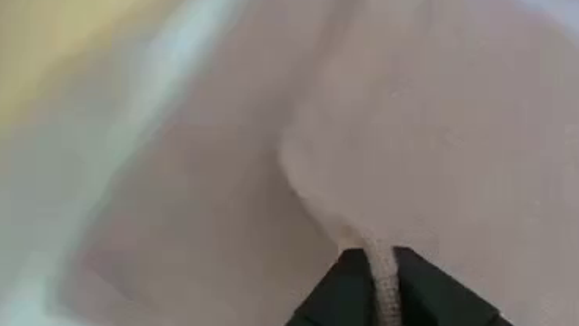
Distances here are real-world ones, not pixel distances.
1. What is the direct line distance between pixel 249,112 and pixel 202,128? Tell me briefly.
14 millimeters or so.
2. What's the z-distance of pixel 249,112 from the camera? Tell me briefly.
About 144 millimeters from the camera.
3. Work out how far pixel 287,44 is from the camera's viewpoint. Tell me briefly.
143 millimeters, roughly.
